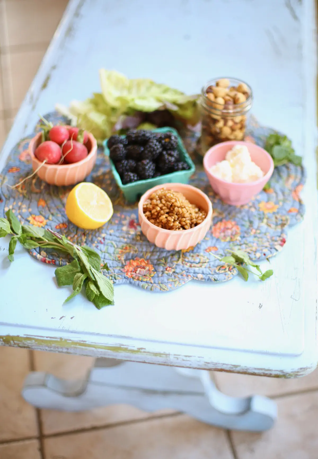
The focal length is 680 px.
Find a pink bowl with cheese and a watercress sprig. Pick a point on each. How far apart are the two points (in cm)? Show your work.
Pink bowl with cheese: pixel (232, 188), depth: about 96.1 cm
Watercress sprig: pixel (242, 261), depth: about 91.6 cm
Offset in the image plane: about 10.2 cm
Depth offset = 96.1 - 91.6 = 4.5 cm
Straight-line distance = sqrt(offset in the image plane^2 + depth offset^2) = sqrt(10.2^2 + 4.5^2) = 11.1 cm
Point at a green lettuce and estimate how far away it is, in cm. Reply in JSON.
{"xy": [127, 104], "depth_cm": 108.2}
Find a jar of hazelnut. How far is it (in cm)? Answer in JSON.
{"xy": [224, 111], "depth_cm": 100.7}
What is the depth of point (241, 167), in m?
0.979
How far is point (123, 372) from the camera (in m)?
1.138
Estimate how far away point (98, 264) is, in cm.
90.5
